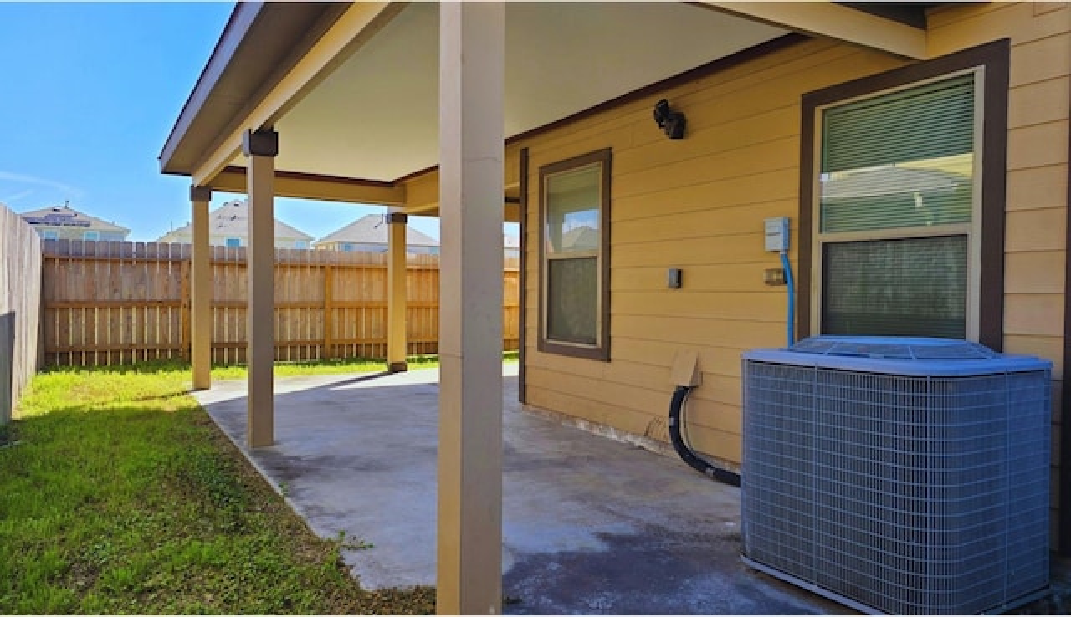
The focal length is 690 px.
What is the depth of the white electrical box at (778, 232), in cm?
381.4
